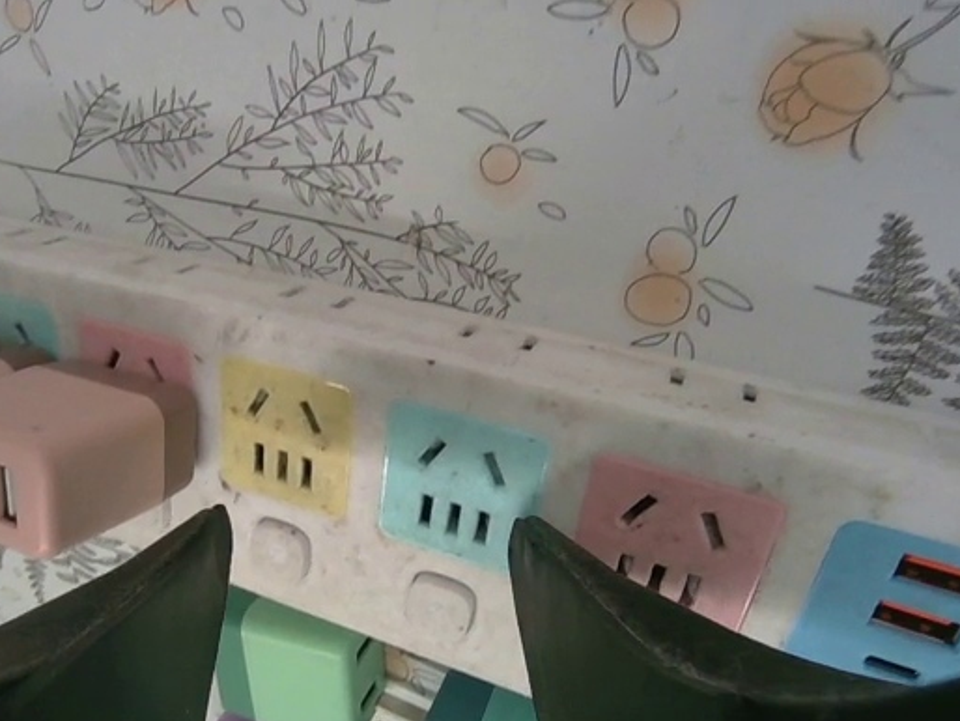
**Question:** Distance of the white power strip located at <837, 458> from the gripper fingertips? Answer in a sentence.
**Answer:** The gap from the gripper tips to the white power strip located at <837, 458> is around 3.3 inches.

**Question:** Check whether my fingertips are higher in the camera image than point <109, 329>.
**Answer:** No.

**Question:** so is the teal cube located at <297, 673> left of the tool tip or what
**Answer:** yes

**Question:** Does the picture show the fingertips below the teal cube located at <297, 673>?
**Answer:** No.

